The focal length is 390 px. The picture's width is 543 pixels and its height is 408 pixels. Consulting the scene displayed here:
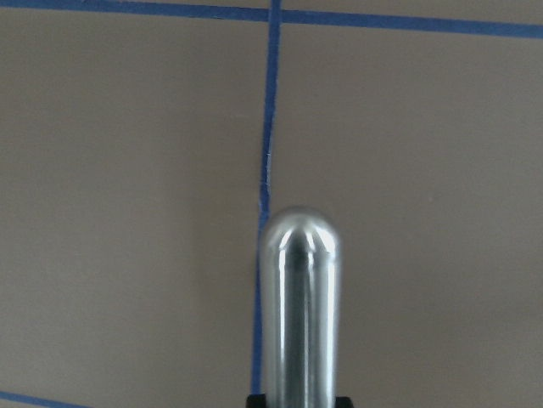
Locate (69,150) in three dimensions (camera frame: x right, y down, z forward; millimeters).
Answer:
(-187, -51, 363)

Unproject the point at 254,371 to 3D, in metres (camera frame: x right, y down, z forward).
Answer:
(-0.017, 0.160, 0.384)

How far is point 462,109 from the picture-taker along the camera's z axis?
0.312 metres

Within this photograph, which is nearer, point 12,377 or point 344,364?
point 344,364

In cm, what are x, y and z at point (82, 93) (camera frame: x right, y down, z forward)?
(-16.8, -10.0, 35.0)

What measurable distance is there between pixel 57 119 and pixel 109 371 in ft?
0.839

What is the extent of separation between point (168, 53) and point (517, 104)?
0.284 meters

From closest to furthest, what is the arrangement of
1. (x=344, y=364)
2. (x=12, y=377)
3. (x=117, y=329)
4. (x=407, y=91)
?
(x=407, y=91) < (x=344, y=364) < (x=117, y=329) < (x=12, y=377)

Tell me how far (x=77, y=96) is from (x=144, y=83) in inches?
2.54

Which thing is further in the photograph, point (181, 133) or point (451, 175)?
point (181, 133)

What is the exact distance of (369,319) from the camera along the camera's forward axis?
35.7 centimetres

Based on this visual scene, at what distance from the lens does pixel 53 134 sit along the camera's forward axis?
362mm

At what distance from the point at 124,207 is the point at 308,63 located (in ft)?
0.685

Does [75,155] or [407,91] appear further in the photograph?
[75,155]

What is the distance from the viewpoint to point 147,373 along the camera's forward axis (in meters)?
0.401

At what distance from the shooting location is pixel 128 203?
1.198 feet

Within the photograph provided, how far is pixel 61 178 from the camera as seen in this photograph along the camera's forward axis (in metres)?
0.369

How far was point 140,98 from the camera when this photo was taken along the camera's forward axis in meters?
0.344

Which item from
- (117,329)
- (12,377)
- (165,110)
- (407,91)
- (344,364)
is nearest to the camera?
(407,91)

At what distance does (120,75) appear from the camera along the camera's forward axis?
343 mm

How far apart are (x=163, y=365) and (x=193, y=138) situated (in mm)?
227

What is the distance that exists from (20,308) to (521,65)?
0.509 metres

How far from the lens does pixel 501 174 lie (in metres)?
0.318
